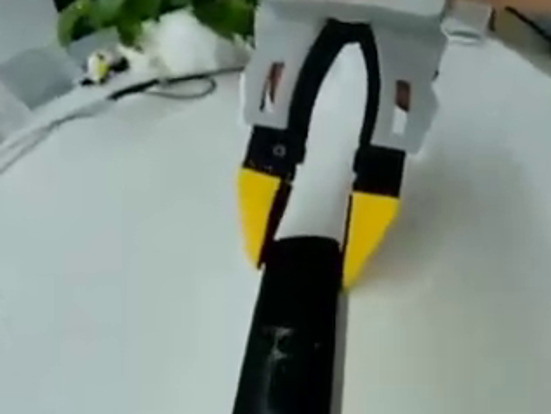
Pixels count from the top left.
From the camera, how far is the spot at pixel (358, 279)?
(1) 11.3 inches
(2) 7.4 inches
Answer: 2
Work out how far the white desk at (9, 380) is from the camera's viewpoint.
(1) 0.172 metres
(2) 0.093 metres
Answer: 1
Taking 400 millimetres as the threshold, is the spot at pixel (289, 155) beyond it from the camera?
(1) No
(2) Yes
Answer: 1
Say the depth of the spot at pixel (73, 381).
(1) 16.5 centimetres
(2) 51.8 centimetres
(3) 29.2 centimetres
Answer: 1
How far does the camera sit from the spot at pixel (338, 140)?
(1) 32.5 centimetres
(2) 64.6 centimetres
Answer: 1
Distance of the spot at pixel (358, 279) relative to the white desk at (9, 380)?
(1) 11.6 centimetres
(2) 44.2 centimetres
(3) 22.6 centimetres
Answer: 3
